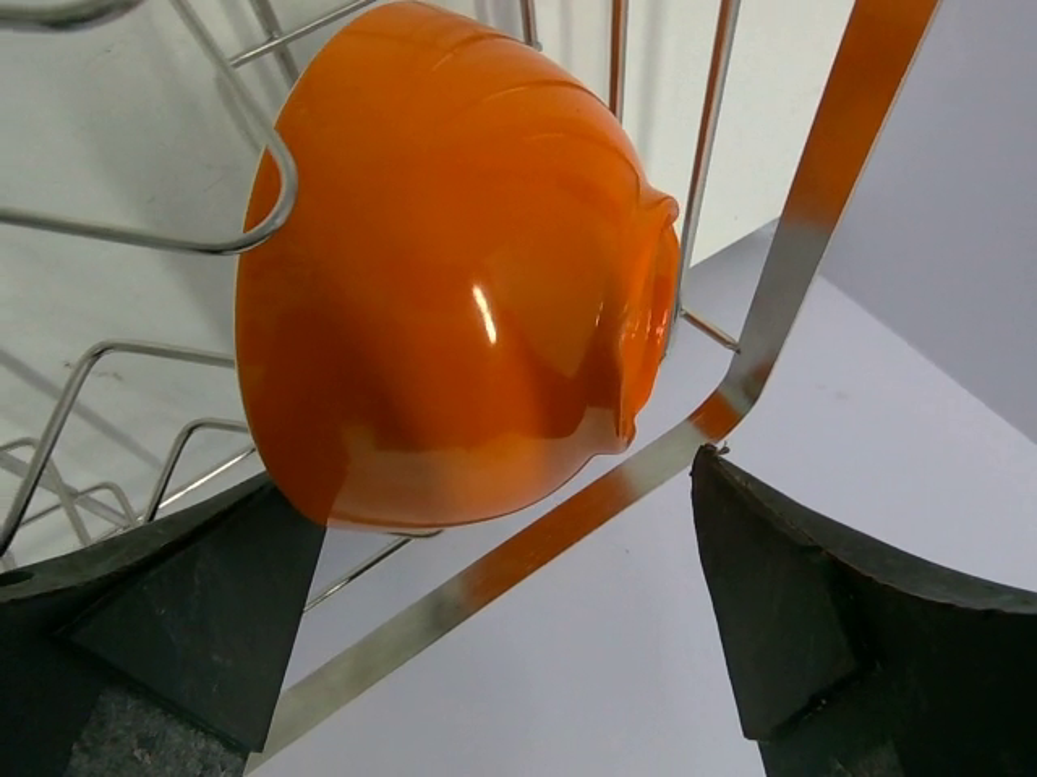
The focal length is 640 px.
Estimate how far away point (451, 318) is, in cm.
9.0
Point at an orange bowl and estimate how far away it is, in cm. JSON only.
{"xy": [456, 306], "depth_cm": 9.0}
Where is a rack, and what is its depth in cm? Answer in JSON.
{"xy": [883, 31], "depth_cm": 10.4}
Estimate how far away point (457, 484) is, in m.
0.103
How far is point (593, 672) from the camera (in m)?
0.295
